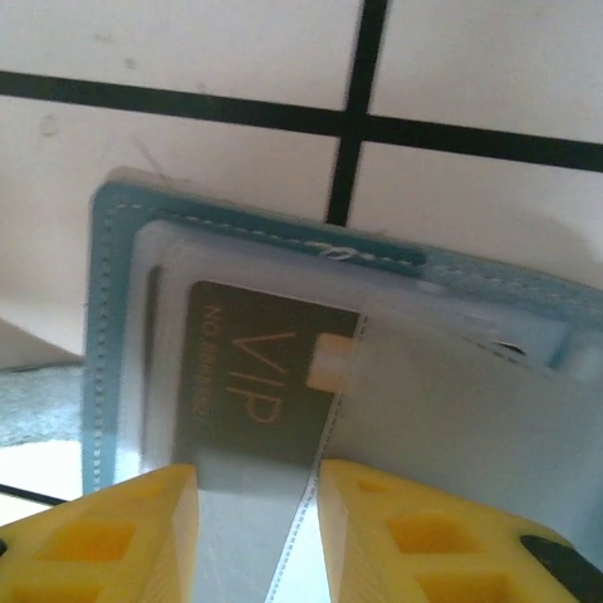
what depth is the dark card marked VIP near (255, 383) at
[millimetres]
The distance from the camera to the dark card marked VIP near (255, 383) comes out to 85 mm.
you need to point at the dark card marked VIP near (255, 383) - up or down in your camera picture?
To line up on the dark card marked VIP near (255, 383), the camera view shows the gripper should go up.
